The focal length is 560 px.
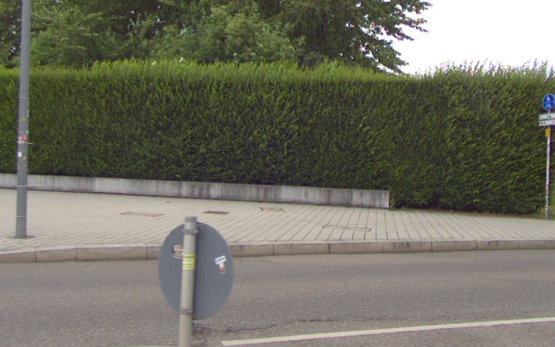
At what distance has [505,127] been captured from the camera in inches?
629

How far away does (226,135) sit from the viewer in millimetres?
16999

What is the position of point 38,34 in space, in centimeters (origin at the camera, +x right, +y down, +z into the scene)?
(-969, -544, 2220)

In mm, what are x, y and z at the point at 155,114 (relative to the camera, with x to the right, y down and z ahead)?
(-3817, -1773, 17311)

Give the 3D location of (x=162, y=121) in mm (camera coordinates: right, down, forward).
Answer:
(-3597, -1543, 17325)

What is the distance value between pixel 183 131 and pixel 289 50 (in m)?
4.47

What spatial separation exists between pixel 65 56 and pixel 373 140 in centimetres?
1221

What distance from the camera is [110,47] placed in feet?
71.7

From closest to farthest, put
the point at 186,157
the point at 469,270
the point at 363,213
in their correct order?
the point at 469,270, the point at 363,213, the point at 186,157

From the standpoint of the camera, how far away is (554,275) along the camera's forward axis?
8.02 m

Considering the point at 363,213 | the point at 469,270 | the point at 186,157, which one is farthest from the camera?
the point at 186,157

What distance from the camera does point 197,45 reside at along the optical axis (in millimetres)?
20308

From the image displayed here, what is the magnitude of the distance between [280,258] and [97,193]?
9.66 metres

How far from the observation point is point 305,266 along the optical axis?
7982 millimetres

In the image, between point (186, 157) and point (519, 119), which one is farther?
point (186, 157)

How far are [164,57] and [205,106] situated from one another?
11.0 feet

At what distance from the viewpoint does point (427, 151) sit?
16.4 metres

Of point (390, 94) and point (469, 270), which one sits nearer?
point (469, 270)

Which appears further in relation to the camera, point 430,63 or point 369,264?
point 430,63

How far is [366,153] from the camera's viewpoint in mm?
16497

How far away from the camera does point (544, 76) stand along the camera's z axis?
16123 millimetres

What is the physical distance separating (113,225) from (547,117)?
11651 millimetres

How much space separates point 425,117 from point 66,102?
36.4 feet
